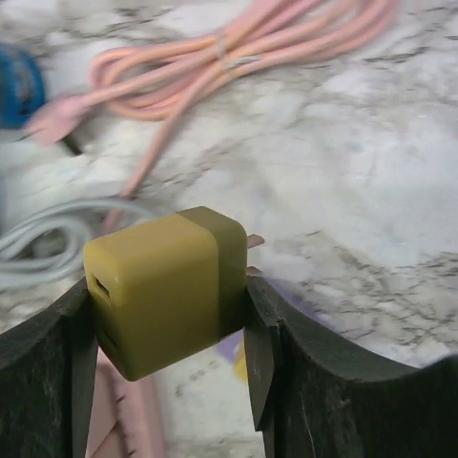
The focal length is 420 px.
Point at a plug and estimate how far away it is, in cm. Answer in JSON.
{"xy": [166, 266], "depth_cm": 11.2}
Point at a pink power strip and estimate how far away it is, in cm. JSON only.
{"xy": [127, 436], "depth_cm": 28.3}
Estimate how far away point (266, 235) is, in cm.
25.9
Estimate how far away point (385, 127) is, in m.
0.229
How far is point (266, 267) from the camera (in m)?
0.263
